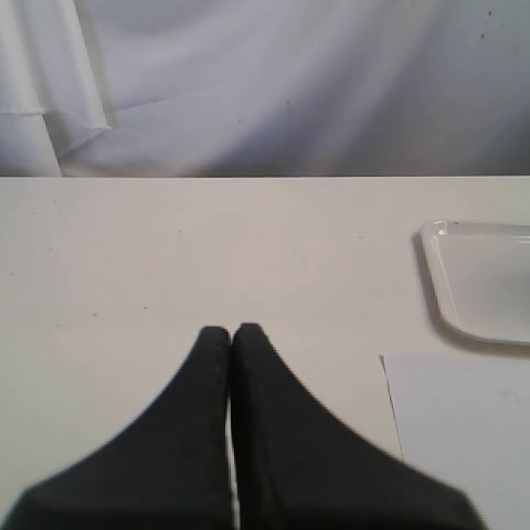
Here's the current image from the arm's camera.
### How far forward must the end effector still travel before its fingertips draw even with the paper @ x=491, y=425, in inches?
7.6 inches

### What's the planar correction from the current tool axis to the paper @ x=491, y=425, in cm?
17.1 centimetres right and 16.7 centimetres down

